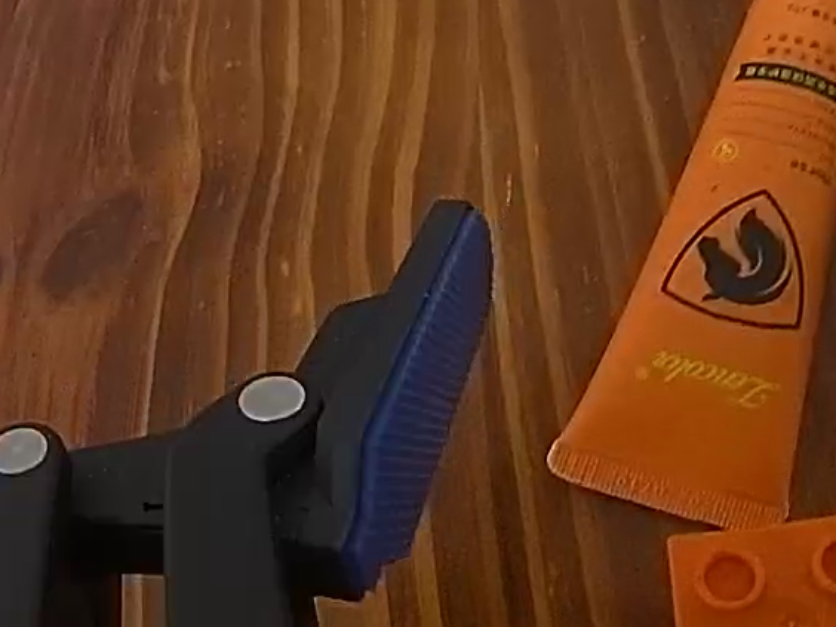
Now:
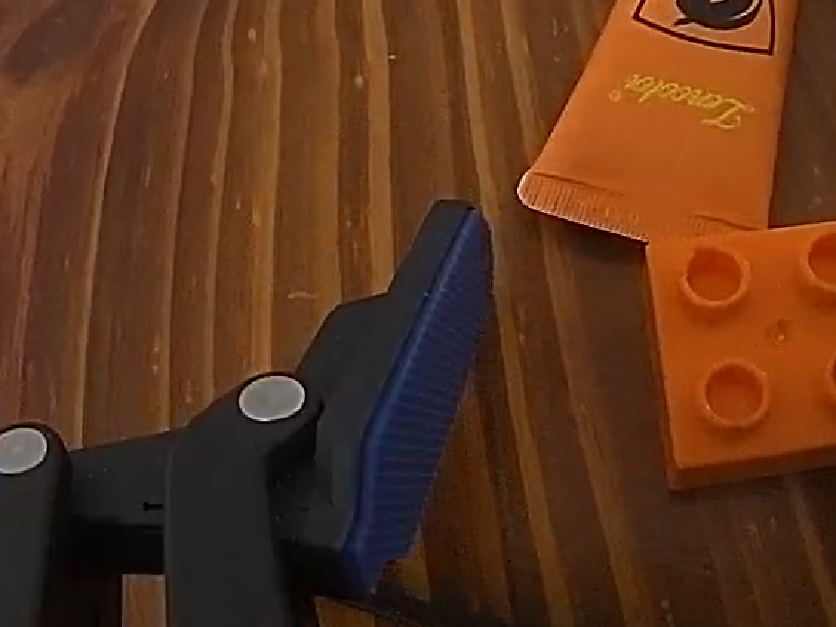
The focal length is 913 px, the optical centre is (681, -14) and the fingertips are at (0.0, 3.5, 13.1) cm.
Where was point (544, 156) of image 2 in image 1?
[572, 428]
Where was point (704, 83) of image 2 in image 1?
[730, 362]
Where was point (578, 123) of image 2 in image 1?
[605, 399]
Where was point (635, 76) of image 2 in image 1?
[661, 353]
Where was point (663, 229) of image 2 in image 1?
[687, 507]
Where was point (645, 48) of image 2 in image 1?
[672, 323]
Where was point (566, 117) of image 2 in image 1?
[594, 391]
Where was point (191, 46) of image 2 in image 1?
[225, 276]
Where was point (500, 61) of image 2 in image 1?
[531, 314]
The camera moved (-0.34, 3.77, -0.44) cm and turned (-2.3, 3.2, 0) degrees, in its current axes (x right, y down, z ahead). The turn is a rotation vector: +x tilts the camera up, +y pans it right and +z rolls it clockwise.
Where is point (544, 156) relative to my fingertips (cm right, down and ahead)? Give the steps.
Same point in image 1: (572, 428)
Lens distortion: too large to triangulate
Depth ≈ 13.6 cm
Right of the camera = (x − centre x) × depth / focal length = (544 − 681) × 13.6 / 913 = -2.0 cm
Down from the camera = (y − centre y) × depth / focal length = (156 − (-14)) × 13.6 / 913 = 2.5 cm
From the fingertips = (right, down, depth) − fingertips = (-2.0, 2.5, 13.6) − (0.0, 3.5, 13.1) = (-2.0, -1.0, 0.5) cm
Would the fingertips close on that exact spot? maybe
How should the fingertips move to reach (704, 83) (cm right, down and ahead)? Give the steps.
Same point in image 1: (730, 362)
Lens distortion: too large to triangulate
Depth ≈ 13.9 cm
Right of the camera = (x − centre x) × depth / focal length = (704 − 681) × 13.9 / 913 = 0.4 cm
Down from the camera = (y − centre y) × depth / focal length = (83 − (-14)) × 13.9 / 913 = 1.5 cm
From the fingertips = (right, down, depth) − fingertips = (0.4, 1.5, 13.9) − (0.0, 3.5, 13.1) = (0.4, -2.0, 0.8) cm
Would the fingertips close on that exact spot? maybe
